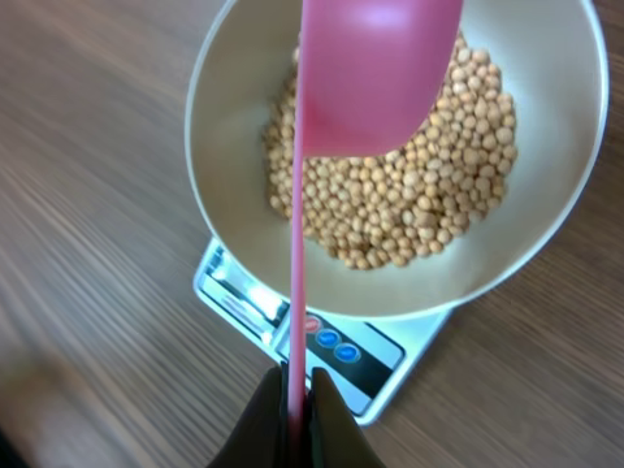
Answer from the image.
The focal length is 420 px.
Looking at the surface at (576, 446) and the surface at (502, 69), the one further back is the surface at (576, 446).
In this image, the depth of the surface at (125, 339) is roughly 340 millimetres.
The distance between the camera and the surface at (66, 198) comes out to 367 millimetres.
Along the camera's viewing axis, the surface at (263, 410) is 71 millimetres out.
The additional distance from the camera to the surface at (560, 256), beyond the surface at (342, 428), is 169 millimetres.
